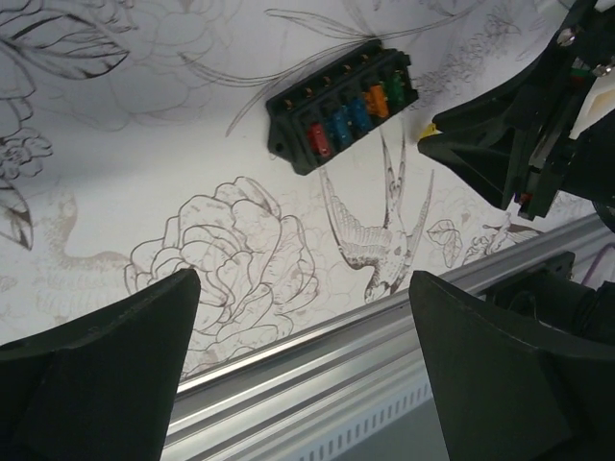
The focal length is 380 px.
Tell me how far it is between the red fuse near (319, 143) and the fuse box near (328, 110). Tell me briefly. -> Roughly 0.8 inches.
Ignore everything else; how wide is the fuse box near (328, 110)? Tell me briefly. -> Best guess: 1.9 inches.
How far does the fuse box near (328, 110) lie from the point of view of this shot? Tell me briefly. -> It's about 8.4 inches away.
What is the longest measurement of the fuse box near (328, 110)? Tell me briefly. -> My estimate is 4.1 inches.
